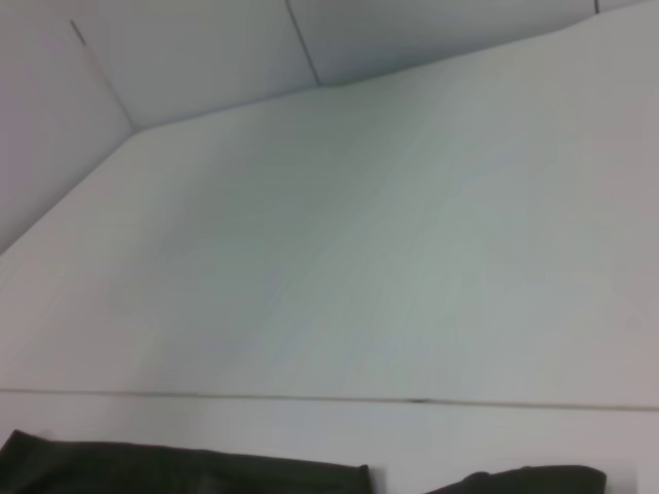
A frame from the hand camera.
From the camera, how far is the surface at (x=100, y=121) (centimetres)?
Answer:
It's 111.4 cm away.
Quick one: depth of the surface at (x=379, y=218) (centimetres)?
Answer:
The surface at (x=379, y=218) sits about 59.4 cm away.
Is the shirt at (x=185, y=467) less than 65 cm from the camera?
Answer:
yes
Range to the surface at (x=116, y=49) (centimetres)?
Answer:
About 107.6 cm.
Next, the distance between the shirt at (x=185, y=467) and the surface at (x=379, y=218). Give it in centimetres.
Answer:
They're about 28.4 cm apart.
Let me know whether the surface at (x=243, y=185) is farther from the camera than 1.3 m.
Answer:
no
